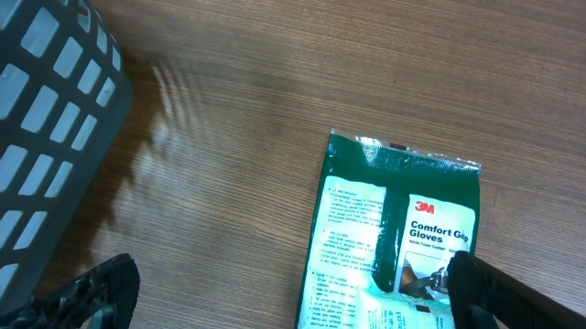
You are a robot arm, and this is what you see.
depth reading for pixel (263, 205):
25.8 cm
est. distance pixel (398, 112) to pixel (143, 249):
25.8 cm
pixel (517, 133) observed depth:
27.9 cm
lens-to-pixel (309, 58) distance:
29.1 cm
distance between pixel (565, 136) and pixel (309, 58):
25.4 cm
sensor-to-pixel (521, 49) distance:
29.9 cm
